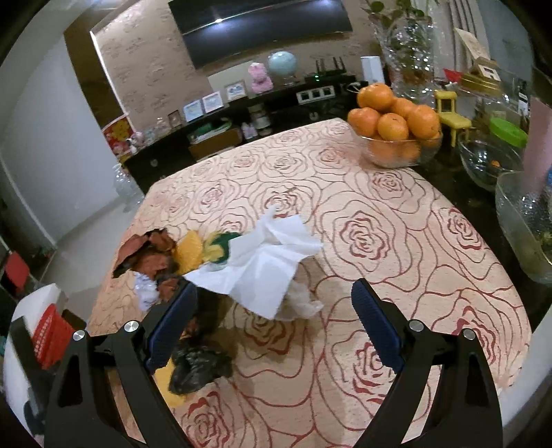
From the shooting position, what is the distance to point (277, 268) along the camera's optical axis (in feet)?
0.608

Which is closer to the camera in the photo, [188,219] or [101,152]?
[188,219]

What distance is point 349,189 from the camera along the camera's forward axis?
31.1 cm

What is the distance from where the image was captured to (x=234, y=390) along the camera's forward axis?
153 mm

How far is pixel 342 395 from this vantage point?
0.417ft

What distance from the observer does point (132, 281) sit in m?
0.308

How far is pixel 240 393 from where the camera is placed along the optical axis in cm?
15.0

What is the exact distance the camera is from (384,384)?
121 mm

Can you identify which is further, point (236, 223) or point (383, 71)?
point (383, 71)

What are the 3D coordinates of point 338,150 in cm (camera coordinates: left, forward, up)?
(-13.5, 40.9, 15.9)

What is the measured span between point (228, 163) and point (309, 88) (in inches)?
36.53

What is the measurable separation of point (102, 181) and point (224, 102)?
1.658m

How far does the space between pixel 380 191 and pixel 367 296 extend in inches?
9.50

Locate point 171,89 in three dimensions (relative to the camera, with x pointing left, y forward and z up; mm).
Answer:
(830, 1306, 1110)

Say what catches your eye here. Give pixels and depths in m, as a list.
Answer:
- black bag [198,369]: 0.133 m
- white tissue [265,265]: 0.188 m

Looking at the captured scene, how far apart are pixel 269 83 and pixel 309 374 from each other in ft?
4.564

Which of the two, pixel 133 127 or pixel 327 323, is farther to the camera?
pixel 133 127

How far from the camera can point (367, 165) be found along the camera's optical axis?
34.3 cm
